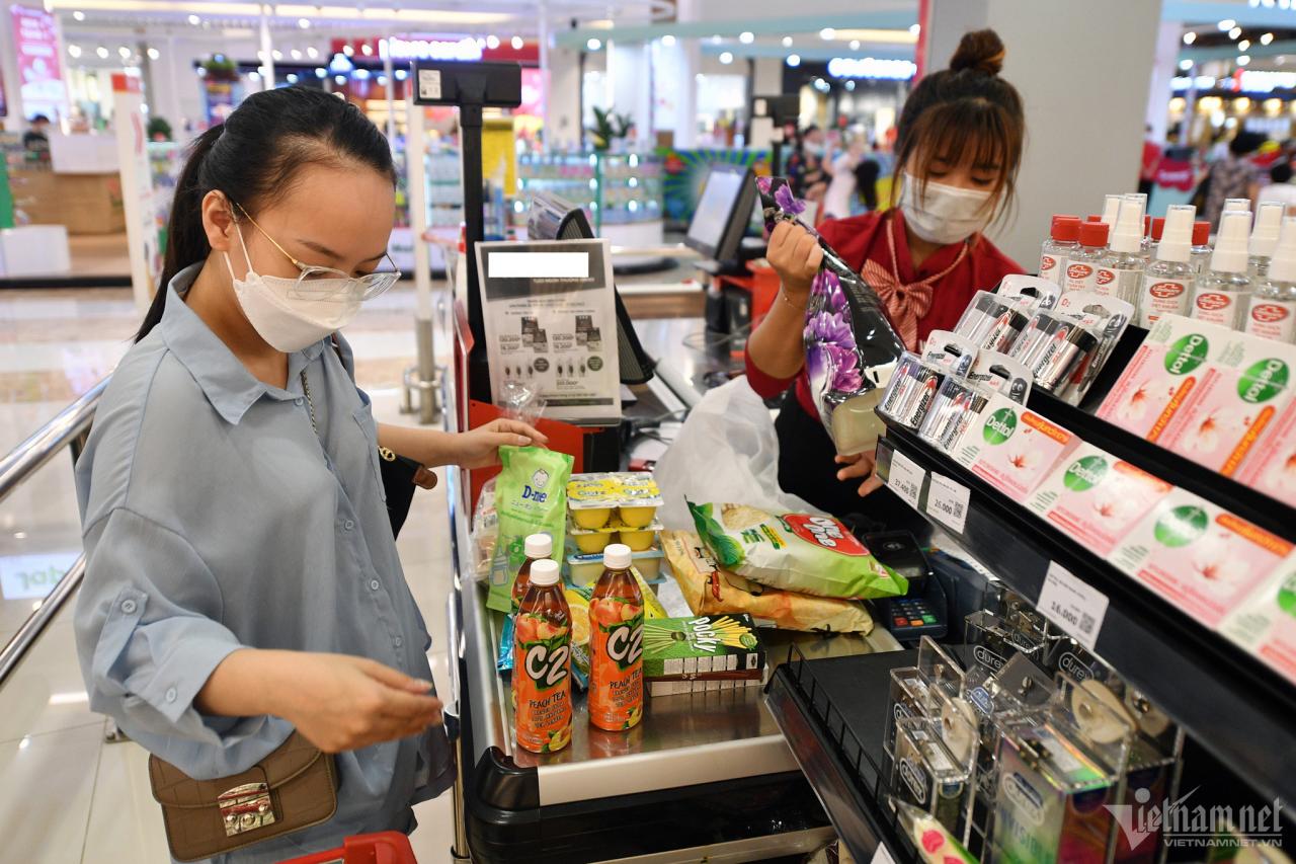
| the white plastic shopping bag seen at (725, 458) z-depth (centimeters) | 153.8 |
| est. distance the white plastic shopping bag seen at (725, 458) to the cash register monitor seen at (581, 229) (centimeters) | 34.3 |
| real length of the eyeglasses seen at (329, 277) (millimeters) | 149 |
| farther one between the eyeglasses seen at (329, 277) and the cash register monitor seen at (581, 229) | cash register monitor |
